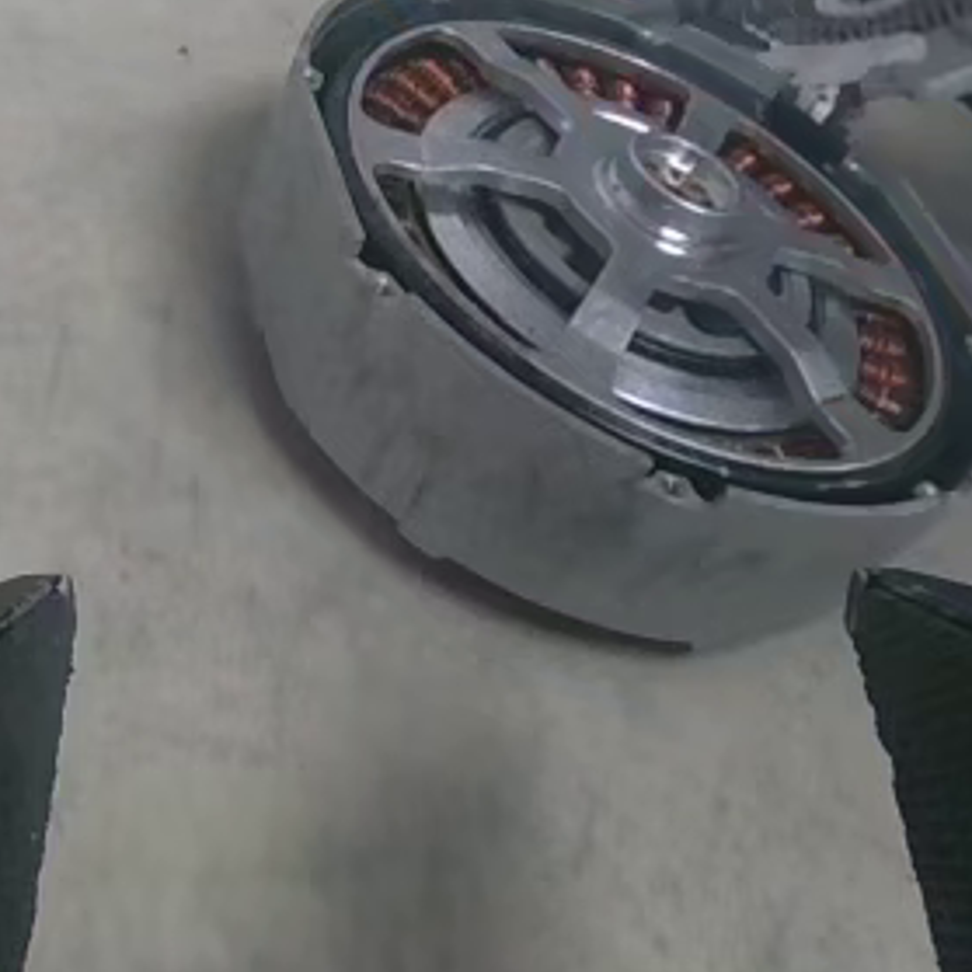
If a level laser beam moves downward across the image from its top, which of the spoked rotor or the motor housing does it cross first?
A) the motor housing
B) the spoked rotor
B

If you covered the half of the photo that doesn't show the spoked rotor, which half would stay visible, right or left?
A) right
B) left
A

